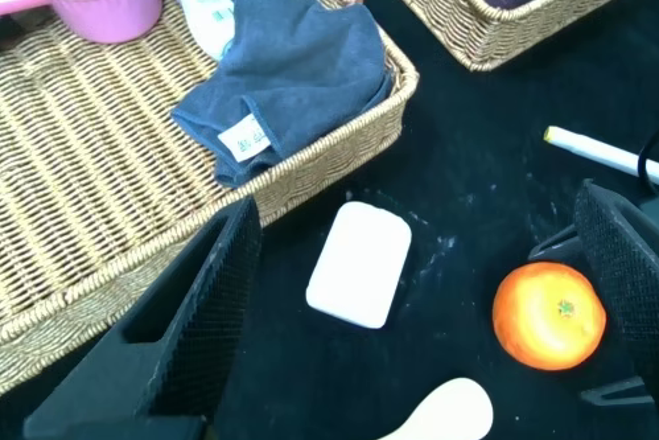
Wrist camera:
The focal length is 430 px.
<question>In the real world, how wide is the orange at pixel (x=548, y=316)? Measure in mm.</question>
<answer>76 mm</answer>
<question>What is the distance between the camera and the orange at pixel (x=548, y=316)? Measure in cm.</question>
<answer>28.0 cm</answer>
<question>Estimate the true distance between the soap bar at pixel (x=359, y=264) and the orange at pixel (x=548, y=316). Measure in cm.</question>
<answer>13.2 cm</answer>
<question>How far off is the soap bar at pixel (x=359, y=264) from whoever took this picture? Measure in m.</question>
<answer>0.306 m</answer>
